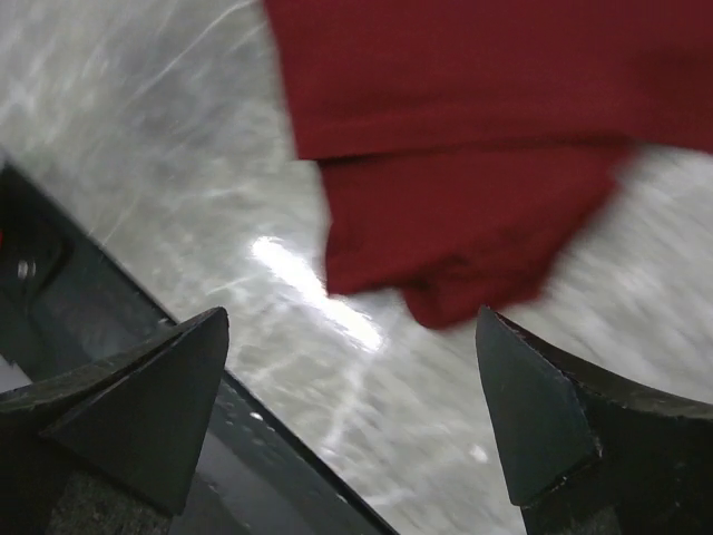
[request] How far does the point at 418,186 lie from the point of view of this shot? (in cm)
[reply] 25.7
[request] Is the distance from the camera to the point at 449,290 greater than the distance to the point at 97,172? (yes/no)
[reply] no
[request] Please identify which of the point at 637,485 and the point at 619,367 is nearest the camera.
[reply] point at 637,485
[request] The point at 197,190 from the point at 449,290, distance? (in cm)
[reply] 20.6
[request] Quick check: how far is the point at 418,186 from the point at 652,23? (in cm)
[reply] 15.4
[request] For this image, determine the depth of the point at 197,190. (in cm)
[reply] 33.2
